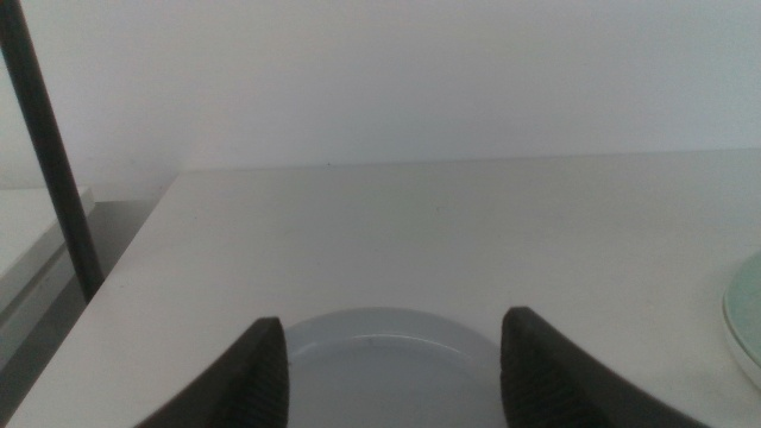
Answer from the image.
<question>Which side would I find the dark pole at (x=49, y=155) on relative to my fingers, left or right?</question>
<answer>Left.</answer>
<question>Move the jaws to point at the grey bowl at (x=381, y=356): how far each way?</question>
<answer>Left: 0.003 m and down: 0.144 m.</answer>
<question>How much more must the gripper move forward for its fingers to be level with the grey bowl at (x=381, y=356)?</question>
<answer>About 0.201 m.</answer>
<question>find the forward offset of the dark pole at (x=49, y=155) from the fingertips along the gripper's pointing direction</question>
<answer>About 0.285 m.</answer>
